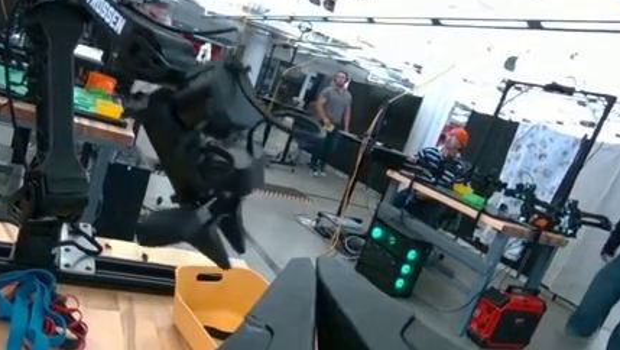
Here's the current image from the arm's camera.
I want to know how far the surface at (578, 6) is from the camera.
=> 429.1 centimetres or so.
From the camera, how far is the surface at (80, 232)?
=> 76.3 centimetres, roughly.
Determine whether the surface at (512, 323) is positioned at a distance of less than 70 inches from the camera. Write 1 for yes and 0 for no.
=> 0
